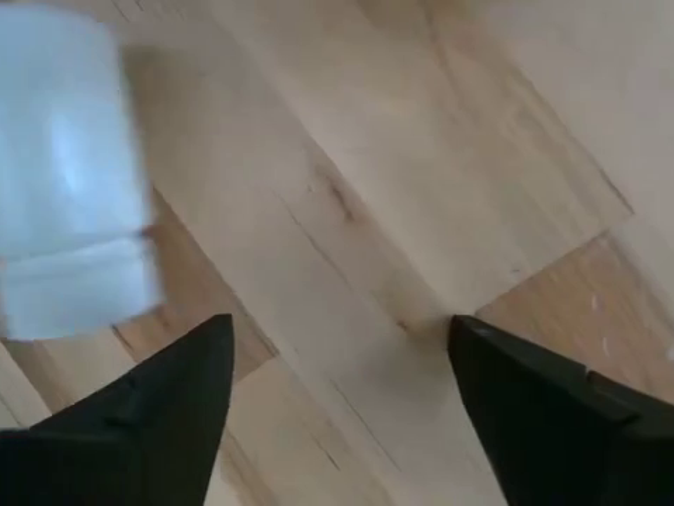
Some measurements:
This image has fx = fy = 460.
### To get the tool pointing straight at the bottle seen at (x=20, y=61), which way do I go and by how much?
I'd say 6.7 centimeters to the left and 6.0 centimeters up.

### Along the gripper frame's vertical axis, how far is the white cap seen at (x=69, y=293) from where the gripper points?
Should be 0.9 centimeters up.

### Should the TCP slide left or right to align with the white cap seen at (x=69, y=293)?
I'm going with left.

